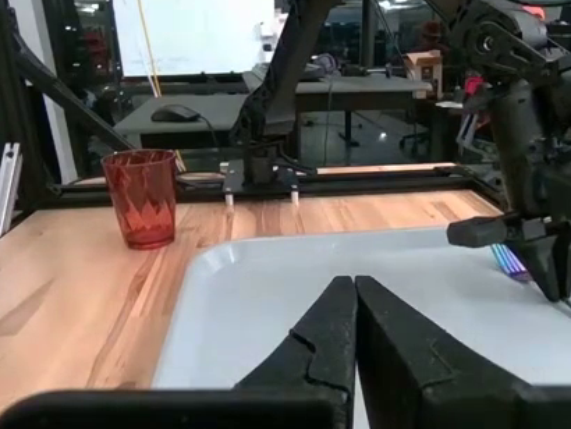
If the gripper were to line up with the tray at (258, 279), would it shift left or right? left
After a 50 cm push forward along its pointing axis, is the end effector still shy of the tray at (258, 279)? nope
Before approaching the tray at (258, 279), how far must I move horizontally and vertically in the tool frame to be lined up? 6.8 cm left; 17.7 cm down
